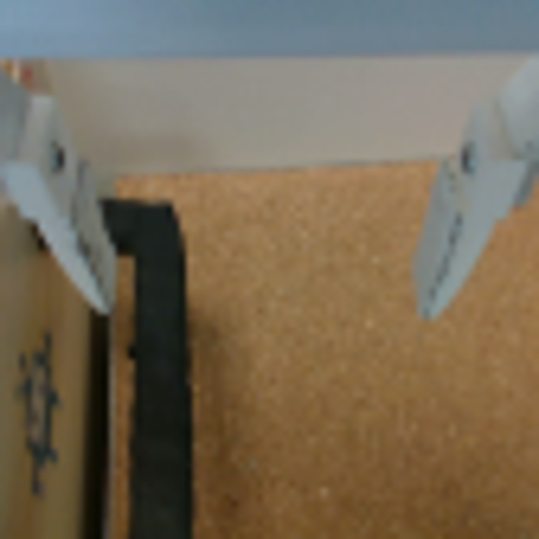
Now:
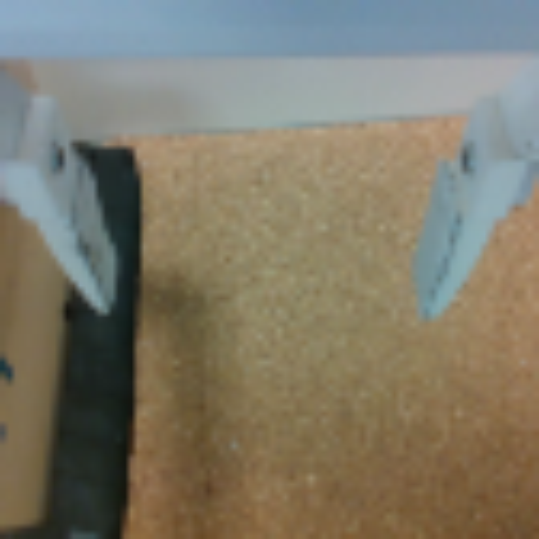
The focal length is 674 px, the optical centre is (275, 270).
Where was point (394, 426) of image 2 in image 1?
[395, 443]
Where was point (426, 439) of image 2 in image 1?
[423, 454]
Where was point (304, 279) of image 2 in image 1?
[308, 309]
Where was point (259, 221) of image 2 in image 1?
[265, 255]
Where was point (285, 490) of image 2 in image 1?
[300, 504]
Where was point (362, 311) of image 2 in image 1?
[362, 338]
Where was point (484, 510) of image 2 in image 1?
[476, 516]
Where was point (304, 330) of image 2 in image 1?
[311, 356]
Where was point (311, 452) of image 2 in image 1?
[322, 468]
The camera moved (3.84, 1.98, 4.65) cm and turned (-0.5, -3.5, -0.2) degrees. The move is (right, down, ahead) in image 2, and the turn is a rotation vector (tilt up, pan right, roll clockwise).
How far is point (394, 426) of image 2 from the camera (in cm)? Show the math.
Same point in image 1: (395, 443)
Lens distortion: small
Corrected for the turn = (395, 443) rotated by (0.5, 3.5, 0.2) degrees = (437, 439)
Disparity in x = 437 − 394 = 43 px
Pixels from centre = 437 − 275 = 162 px
Depth = (focal length × move right − pixels from centre × move ahead) / disparity = (674 × 3.84 − 162 × 4.65) / 43 = (2588.16 − 753.3) / 43 = 1834.86 / 43 = 42.7 cm
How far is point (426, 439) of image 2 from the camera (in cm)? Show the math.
Same point in image 1: (423, 454)
Lens distortion: small
Corrected for the turn = (423, 454) rotated by (0.5, 3.5, 0.2) degrees = (466, 451)
Disparity in x = 466 − 426 = 40 px
Pixels from centre = 466 − 275 = 191 px
Depth = (focal length × move right − pixels from centre × move ahead) / disparity = (674 × 3.84 − 191 × 4.65) / 40 = (2588.16 − 888.15) / 40 = 1700.01 / 40 = 42.5 cm
